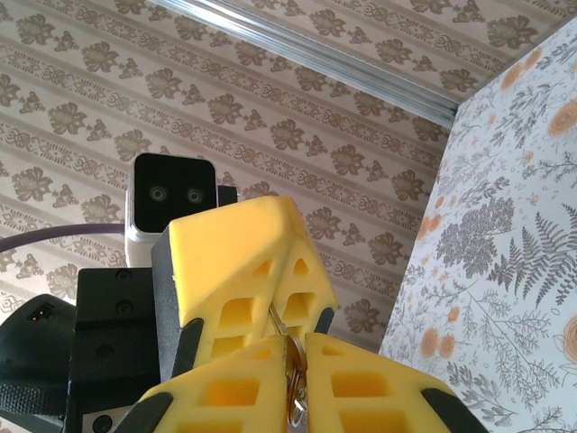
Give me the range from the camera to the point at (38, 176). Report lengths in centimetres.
66.3

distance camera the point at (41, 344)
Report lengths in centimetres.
18.0

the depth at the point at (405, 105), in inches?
29.5

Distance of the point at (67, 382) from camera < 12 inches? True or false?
true

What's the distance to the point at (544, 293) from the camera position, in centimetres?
31.1

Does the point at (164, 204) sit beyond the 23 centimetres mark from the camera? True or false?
false

